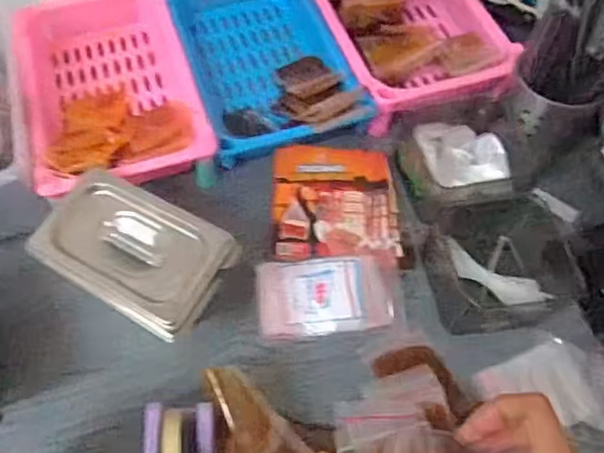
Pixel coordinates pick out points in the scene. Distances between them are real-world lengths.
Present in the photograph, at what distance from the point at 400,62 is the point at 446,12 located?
0.155m

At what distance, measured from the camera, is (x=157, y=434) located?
0.486 metres

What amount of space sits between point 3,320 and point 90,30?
0.403 m

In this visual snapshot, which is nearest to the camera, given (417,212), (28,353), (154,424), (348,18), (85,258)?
(154,424)

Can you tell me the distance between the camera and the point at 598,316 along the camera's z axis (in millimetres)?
687

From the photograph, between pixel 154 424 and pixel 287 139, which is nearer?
pixel 154 424

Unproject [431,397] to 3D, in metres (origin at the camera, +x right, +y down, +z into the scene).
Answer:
(0.118, 0.158, 0.590)

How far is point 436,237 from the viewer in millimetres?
667

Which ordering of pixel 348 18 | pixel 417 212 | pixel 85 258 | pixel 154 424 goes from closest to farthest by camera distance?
pixel 154 424 < pixel 85 258 < pixel 417 212 < pixel 348 18

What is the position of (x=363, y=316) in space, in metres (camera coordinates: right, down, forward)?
(0.060, 0.089, 0.621)

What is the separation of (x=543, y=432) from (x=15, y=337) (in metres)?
0.506

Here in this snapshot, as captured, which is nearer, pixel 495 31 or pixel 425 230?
pixel 425 230

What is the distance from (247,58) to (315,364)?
1.382 feet

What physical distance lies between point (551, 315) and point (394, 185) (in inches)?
8.10

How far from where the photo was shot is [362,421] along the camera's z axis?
555mm

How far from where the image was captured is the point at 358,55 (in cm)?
73.7

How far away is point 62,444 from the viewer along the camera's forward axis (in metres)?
0.558

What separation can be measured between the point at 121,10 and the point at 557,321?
2.101 ft

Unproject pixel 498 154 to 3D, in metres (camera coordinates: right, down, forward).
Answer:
(0.215, -0.081, 0.698)

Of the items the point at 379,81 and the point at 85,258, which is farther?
the point at 379,81

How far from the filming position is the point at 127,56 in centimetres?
78.1

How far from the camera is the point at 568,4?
578mm

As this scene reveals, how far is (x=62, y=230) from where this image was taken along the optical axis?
0.555 m
